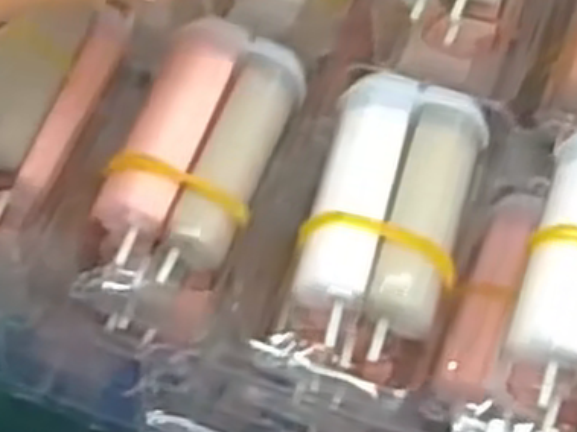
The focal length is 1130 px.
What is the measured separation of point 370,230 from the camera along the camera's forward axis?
0.267m

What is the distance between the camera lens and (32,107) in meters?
0.292

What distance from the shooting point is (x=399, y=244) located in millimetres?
267

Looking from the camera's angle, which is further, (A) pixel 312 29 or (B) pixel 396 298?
(A) pixel 312 29

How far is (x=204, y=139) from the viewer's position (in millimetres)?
284

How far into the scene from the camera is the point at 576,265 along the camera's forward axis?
26.5cm

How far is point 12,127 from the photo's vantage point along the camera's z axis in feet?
0.943

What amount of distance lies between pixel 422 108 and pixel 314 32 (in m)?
0.078

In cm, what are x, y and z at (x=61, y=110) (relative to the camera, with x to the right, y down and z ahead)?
(-6.0, -2.8, 30.0)

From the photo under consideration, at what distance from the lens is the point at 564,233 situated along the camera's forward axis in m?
0.269

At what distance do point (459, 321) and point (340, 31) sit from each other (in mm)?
102

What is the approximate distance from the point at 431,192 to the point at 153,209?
0.067 meters

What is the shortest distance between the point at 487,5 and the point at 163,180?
0.341 feet

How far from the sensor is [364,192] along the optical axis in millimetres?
275

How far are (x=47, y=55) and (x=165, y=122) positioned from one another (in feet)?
0.130

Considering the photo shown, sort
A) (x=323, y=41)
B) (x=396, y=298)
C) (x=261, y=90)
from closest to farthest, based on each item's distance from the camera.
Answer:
1. (x=396, y=298)
2. (x=261, y=90)
3. (x=323, y=41)

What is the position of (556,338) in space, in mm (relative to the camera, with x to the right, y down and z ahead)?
(60, 28, 258)

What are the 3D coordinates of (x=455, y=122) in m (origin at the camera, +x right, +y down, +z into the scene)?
(0.041, -0.023, 0.282)

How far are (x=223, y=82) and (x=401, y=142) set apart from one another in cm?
4.8

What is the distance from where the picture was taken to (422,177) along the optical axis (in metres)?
0.276

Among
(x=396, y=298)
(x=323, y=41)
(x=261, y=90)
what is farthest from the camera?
(x=323, y=41)

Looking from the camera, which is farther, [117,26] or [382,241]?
[117,26]
